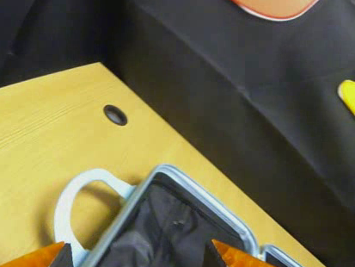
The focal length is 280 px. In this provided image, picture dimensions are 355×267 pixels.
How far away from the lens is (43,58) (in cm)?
56.0

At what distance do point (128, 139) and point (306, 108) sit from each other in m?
0.367

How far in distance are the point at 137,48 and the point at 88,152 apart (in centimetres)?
29.4

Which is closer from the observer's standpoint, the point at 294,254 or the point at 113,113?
the point at 113,113

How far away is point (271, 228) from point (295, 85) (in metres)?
0.391

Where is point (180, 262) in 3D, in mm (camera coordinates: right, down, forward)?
(8, 169, 284)

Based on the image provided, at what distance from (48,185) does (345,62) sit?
1.891 feet

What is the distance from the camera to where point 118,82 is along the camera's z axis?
0.564 m

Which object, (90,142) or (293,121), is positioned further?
(293,121)

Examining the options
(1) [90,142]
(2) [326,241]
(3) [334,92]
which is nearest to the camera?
(1) [90,142]

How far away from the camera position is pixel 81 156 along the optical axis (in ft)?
1.119

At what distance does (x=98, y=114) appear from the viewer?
431 millimetres

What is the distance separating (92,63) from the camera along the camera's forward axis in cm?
56.7

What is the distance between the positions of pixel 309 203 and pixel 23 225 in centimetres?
64.0

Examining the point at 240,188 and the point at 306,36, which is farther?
the point at 240,188

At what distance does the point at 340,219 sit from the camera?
2.040 feet

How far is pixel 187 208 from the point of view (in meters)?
0.371

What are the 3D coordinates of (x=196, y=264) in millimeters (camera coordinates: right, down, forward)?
(27, 181, 298)

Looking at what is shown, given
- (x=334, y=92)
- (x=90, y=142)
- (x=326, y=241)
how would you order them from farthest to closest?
(x=326, y=241), (x=334, y=92), (x=90, y=142)

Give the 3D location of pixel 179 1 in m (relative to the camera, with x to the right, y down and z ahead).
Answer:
(0.011, -0.292, 0.477)

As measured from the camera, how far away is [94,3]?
0.496m

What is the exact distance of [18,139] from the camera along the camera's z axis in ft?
0.904

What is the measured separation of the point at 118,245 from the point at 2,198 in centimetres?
12.4
